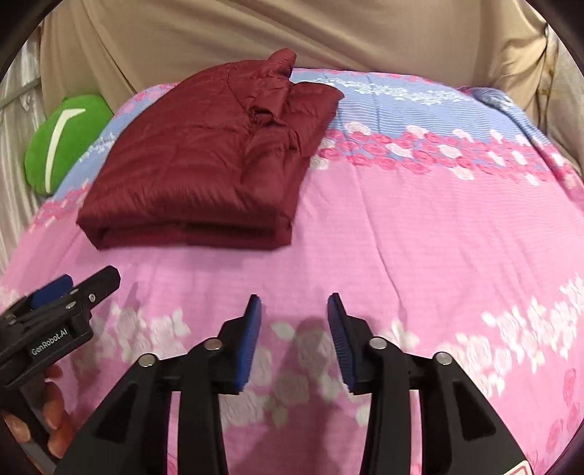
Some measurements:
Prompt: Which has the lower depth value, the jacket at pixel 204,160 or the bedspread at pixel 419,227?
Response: the jacket

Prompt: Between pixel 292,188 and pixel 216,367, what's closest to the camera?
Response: pixel 216,367

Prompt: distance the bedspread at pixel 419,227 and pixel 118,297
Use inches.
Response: 10.6 inches

